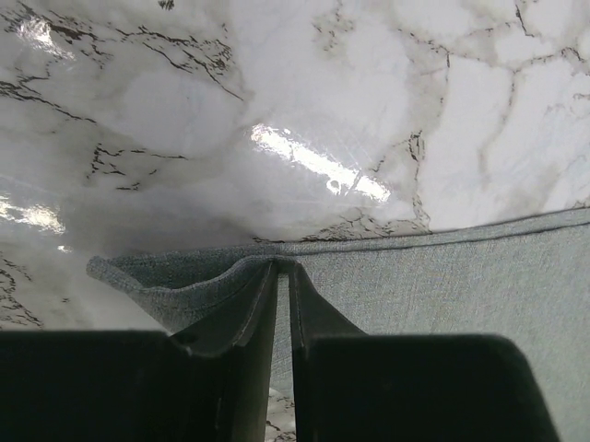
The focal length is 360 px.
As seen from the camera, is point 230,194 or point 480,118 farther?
point 480,118

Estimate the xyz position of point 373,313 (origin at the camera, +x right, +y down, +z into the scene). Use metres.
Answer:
(0.040, 0.046, 0.187)

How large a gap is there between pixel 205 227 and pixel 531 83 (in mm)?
163

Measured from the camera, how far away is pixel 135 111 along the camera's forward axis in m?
0.111

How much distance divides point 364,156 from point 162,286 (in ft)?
0.310

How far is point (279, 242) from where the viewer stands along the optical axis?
0.149 meters

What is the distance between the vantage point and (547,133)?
185 millimetres

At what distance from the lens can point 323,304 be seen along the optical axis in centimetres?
9.8

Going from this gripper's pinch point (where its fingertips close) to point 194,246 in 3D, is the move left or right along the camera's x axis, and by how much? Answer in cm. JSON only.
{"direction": "left", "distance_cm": 3.3}

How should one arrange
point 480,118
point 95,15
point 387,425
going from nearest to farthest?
point 387,425 < point 95,15 < point 480,118

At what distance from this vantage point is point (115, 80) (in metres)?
0.106

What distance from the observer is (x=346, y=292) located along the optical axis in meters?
0.174

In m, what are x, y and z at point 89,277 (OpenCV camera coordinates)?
(-0.073, 0.018, 0.126)

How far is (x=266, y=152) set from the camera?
0.132 meters

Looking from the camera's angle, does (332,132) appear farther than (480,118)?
No

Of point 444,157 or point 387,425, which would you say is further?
point 444,157

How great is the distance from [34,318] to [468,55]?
194mm

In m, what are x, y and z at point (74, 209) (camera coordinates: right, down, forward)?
(-0.072, -0.005, 0.115)

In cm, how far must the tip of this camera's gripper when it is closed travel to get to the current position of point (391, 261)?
5.9

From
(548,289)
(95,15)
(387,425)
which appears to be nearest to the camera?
(387,425)

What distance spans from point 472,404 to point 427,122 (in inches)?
5.64

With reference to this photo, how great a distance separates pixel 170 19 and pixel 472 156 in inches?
5.53

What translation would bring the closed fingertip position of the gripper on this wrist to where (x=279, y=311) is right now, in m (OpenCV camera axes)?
(-0.002, 0.021, 0.016)

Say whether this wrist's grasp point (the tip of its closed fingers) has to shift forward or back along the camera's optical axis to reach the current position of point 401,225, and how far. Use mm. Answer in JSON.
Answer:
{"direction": "forward", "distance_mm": 22}

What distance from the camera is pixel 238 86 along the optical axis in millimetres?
119

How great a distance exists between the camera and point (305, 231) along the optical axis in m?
0.152

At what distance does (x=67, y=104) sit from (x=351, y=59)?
94 millimetres
